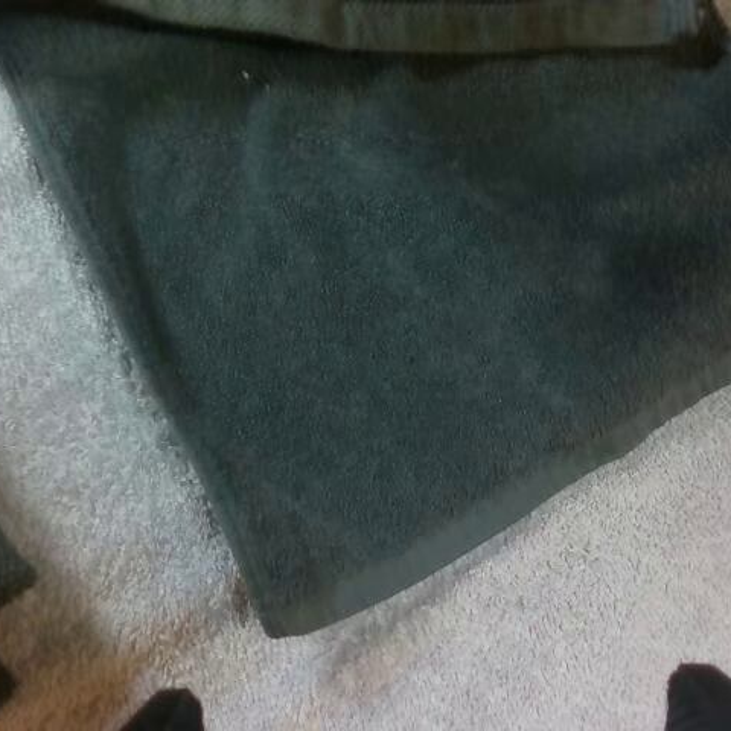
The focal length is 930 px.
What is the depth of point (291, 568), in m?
0.302
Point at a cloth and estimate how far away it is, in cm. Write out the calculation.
Position in the image: (407, 305)
Endpoints: (125, 327), (720, 33)
Apparent size = √((720 − 125)² + (327 − 33)²) = 664 px
True size ≈ 25.4 cm
Depth = focal length × true size / apparent size = 930 × 25.4 / 664 = 35.6 cm
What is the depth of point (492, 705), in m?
0.316
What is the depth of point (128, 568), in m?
0.299
